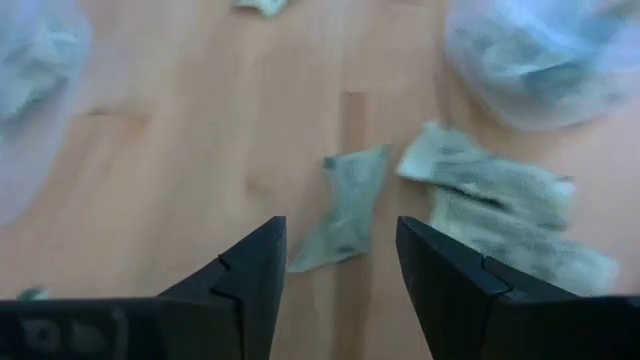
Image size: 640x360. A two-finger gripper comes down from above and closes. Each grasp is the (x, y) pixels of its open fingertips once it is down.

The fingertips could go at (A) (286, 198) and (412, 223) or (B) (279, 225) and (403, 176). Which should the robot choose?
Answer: A

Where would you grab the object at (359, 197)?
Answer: [[294, 198], [404, 223]]

